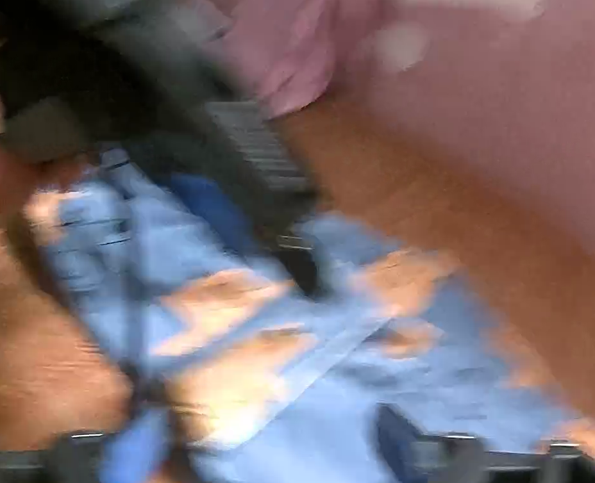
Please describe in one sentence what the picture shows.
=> The blurry picture shows dark mechanical equipment above a blue material with tan patches on a brown surface, with a pinkish area in the background.
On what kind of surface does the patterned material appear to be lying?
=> A brown surface
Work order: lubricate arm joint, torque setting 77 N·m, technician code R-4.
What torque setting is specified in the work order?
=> 77 N·m
How far away from the viewer does the point at <327, 368> sit? No need to be exact.
=> 232mm.
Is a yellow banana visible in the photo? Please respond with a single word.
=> No
